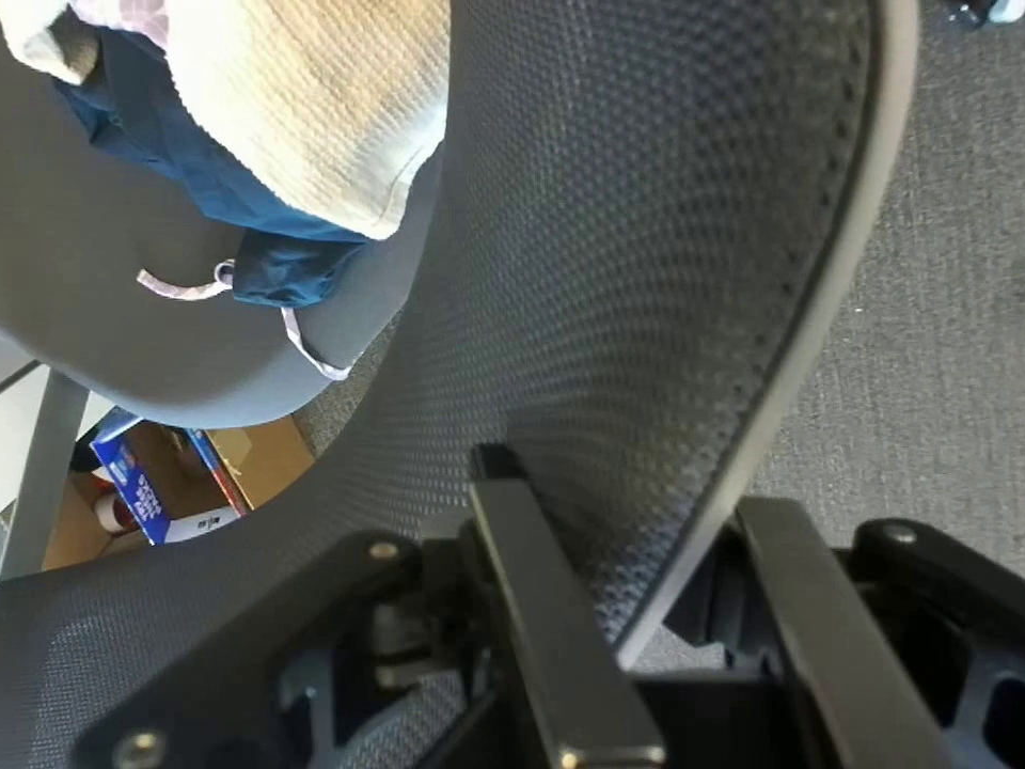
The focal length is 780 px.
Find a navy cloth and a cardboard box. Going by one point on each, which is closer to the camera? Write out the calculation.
Navy cloth: pixel (131, 113), depth ≈ 43.1 cm
Cardboard box: pixel (264, 455), depth ≈ 134.2 cm
Depths: 43.1 < 134.2
Answer: navy cloth
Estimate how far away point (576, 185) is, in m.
0.154
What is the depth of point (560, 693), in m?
0.079
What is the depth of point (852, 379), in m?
1.316
